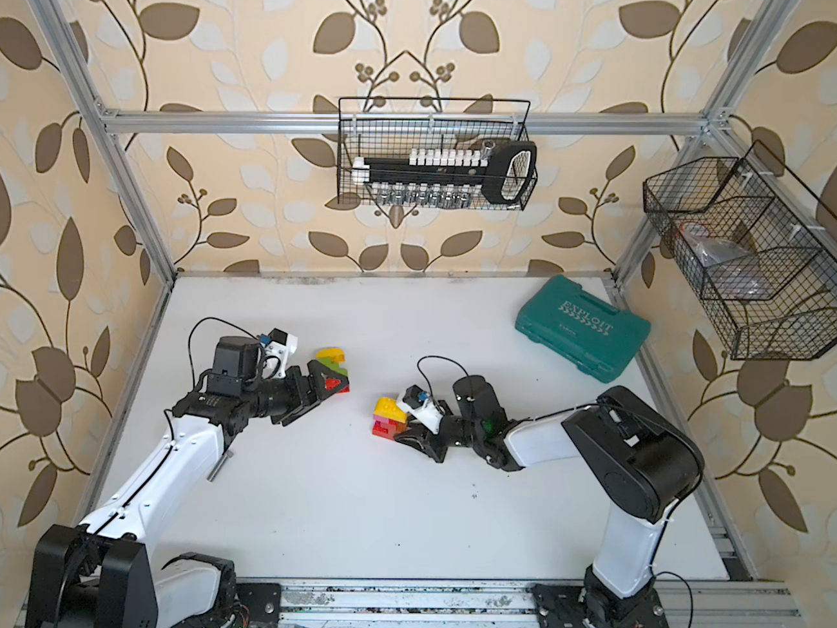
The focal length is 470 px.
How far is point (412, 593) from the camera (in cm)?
77.7
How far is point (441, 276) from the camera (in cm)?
124.1
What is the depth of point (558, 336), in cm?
104.2
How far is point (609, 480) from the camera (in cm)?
52.6
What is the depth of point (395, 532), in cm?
85.0
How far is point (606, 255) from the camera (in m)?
1.217
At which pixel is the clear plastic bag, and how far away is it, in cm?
(707, 249), 73.9 cm
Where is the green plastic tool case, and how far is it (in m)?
(599, 338), 1.050 m
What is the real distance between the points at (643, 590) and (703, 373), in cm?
53.7
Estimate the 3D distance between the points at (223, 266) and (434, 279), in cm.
55.7
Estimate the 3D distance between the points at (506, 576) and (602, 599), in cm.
16.8
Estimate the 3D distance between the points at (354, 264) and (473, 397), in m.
0.587
